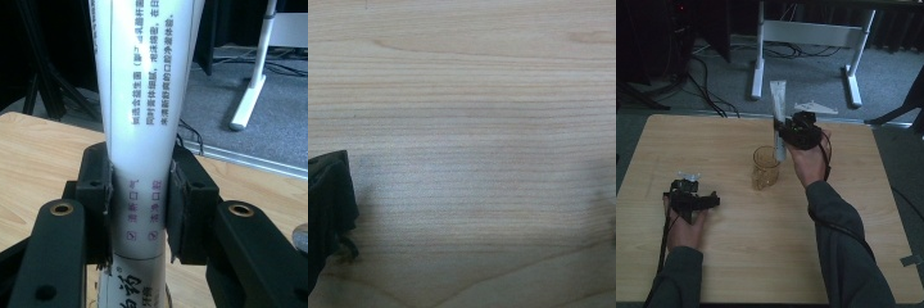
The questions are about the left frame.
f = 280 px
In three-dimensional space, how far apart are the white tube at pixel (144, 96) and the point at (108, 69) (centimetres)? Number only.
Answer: 1.3
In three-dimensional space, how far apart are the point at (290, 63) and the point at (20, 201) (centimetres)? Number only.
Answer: 183.2
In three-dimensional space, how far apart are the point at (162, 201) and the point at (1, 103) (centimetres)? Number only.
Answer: 132.9
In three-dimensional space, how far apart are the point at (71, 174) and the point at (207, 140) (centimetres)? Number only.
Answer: 101.8
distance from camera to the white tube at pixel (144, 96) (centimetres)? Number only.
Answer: 7.8
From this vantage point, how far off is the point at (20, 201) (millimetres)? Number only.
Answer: 367
